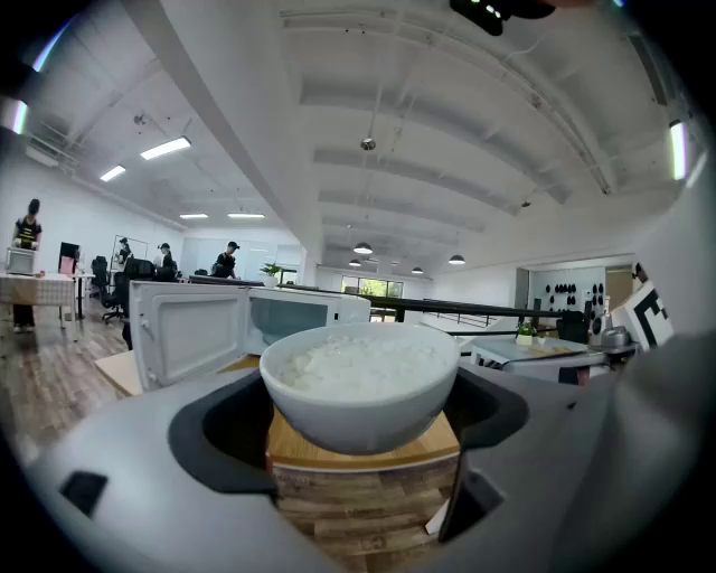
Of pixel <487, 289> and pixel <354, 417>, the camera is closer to pixel <354, 417>.
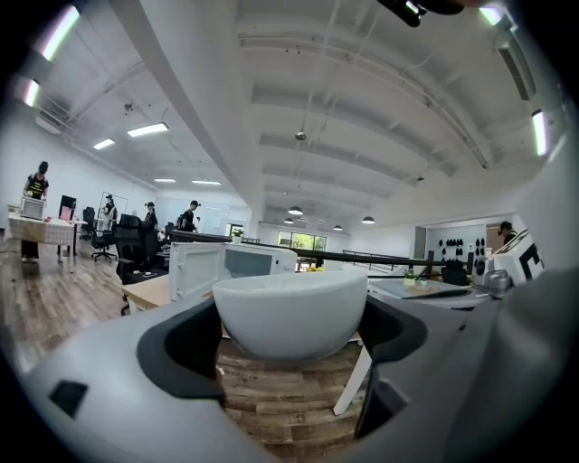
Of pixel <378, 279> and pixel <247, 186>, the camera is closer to pixel <378, 279>.
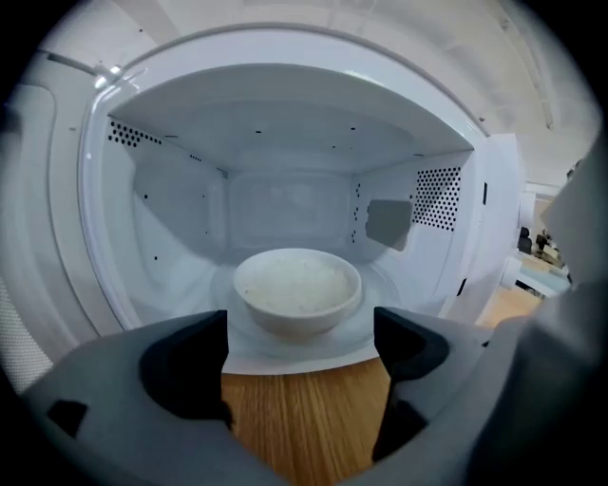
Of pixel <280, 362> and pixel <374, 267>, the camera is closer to pixel <280, 362>.
